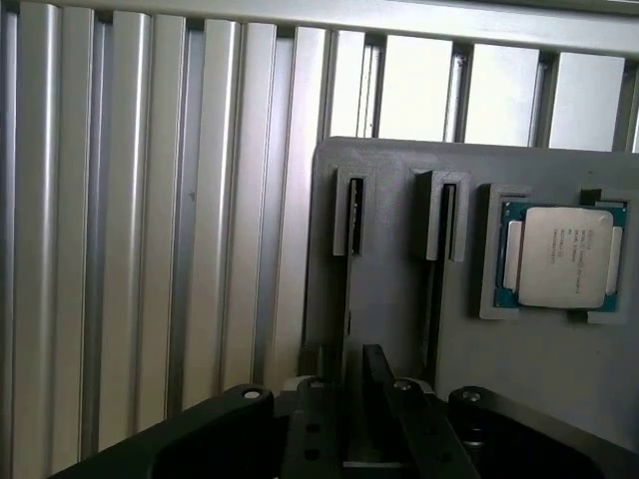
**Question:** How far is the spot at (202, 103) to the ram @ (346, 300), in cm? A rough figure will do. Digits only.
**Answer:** 11

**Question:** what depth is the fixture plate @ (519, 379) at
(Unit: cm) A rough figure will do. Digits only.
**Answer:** 18

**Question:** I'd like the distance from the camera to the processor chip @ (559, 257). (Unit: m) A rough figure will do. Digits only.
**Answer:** 0.16

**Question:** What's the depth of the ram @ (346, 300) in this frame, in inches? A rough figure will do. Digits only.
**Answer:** 6

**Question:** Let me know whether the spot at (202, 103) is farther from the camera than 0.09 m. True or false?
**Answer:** True

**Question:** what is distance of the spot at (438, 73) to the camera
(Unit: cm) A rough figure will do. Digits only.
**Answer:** 18

